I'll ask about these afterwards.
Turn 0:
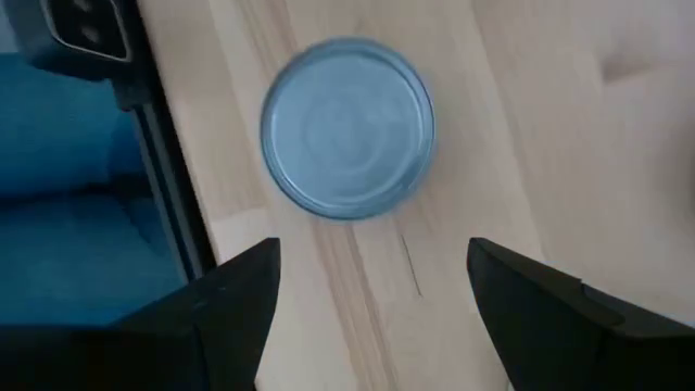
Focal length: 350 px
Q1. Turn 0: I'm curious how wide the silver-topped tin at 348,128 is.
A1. 8.7 centimeters

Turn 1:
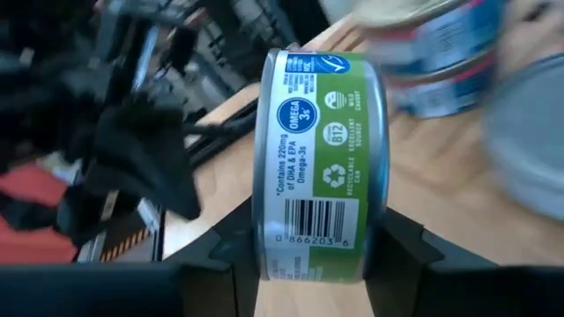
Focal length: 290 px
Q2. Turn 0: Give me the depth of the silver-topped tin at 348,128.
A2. 17.6 centimeters

